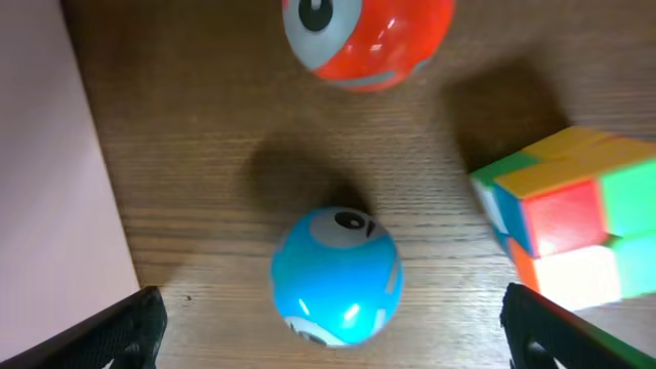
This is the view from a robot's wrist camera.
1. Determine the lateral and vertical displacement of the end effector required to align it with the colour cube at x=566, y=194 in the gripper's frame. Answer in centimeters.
Shift 8.2 centimeters right and 2.1 centimeters up.
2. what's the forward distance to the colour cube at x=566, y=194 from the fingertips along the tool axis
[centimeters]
Still 3.0 centimeters.
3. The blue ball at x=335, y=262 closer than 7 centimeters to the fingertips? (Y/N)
Y.
